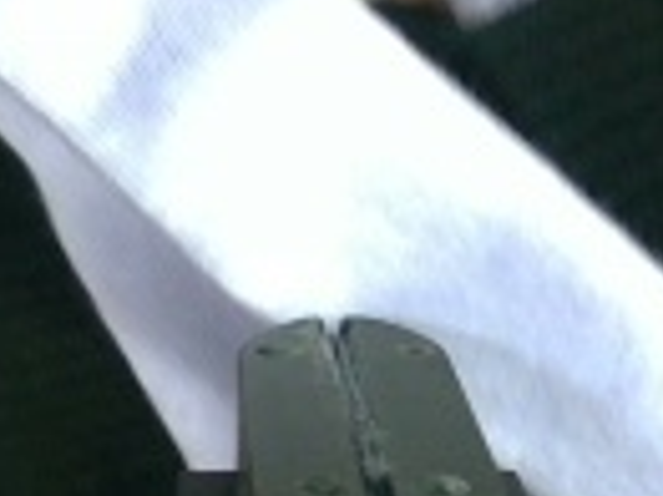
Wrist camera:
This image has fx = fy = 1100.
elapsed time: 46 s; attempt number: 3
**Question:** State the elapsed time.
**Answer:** The elapsed time is 46 s.

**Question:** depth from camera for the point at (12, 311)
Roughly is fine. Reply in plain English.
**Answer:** The point at (12, 311) lies at roughly 5 inches from the camera.

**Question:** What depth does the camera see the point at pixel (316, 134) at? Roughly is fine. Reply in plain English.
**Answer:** The camera is separated from the point at pixel (316, 134) by 5 inches.

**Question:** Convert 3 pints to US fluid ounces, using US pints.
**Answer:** 3 US pints is 48 US fluid ounces.

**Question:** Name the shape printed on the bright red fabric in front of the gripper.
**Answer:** The fabric in front of the gripper is white, not bright red, and no printed shape is visible on it.

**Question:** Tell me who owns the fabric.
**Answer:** Can't tell from the photo.

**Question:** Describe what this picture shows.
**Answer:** A two-part greenish-grey gripper is up against a piece of white fabric lying over a dark green surface.

